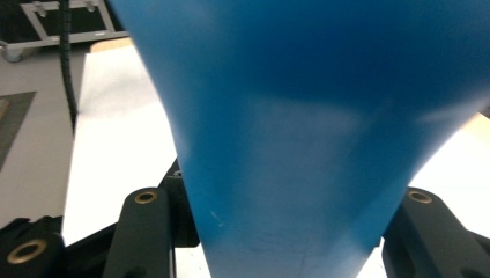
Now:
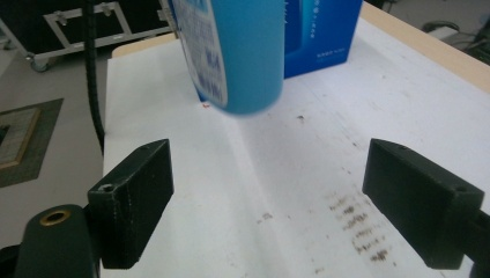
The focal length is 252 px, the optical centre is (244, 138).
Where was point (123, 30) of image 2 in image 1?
[105, 27]
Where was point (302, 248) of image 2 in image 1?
hidden
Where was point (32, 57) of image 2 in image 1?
[5, 46]
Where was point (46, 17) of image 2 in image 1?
[24, 7]
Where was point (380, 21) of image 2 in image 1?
hidden
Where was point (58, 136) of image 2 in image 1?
[27, 130]
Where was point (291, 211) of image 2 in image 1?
hidden
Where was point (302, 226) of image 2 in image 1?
hidden
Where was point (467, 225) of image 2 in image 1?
on the gripper
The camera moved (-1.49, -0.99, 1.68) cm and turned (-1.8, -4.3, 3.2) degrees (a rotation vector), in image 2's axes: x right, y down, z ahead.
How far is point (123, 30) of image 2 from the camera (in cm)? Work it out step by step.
Match in image 1: (105, 27)
Lens distortion: small
With the camera's turn undone = (105, 27) rotated by (1.8, 4.3, -3.2) degrees = (121, 29)
Parallax in x = 121 - 123 = -2 px, too small to triangulate
Estimated depth ≈ 167.9 cm
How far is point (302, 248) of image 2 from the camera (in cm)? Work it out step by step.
Match in image 1: hidden, so can't triangulate
Estimated depth ≈ 22.6 cm
